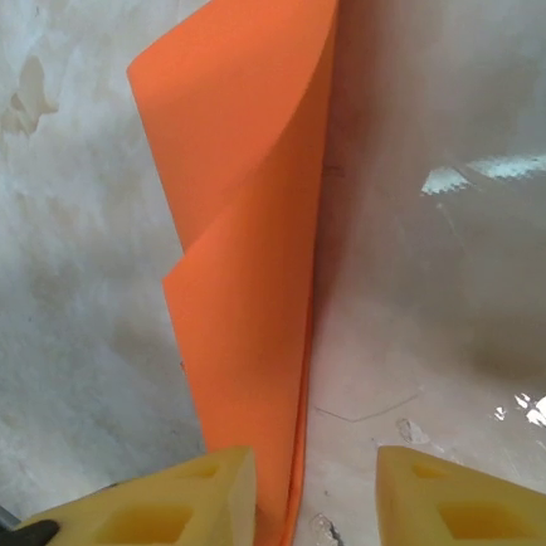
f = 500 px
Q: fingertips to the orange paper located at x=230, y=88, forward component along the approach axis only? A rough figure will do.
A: Around 3 in to go.
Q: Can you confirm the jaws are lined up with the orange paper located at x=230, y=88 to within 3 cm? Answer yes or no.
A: No
